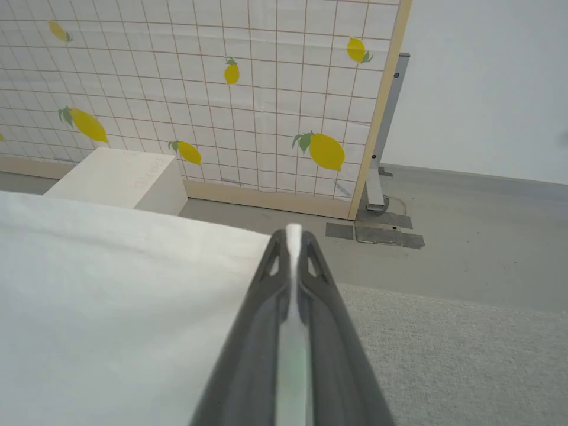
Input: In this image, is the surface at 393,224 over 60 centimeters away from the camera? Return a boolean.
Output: True
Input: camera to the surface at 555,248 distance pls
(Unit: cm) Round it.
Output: 70 centimeters
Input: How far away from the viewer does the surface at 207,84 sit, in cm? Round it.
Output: 58 centimeters
